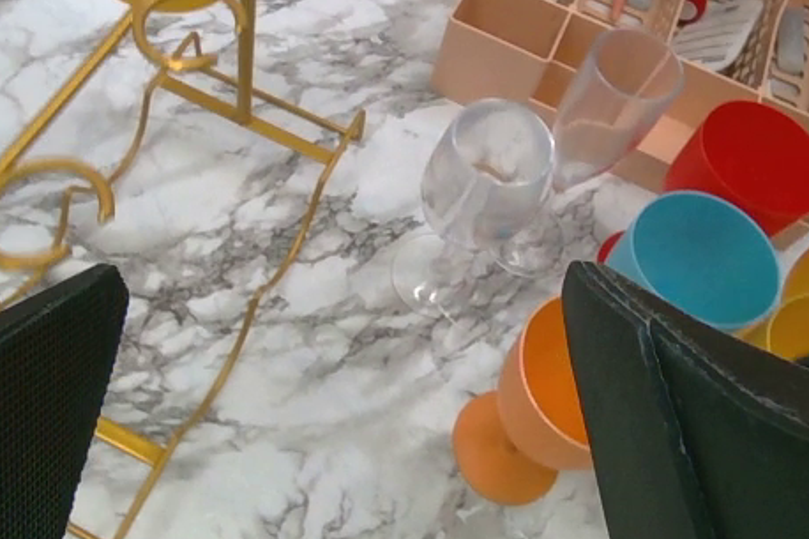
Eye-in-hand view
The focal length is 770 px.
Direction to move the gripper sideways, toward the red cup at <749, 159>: right.
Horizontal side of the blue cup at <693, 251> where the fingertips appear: left
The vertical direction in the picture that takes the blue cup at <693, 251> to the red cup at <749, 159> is up.
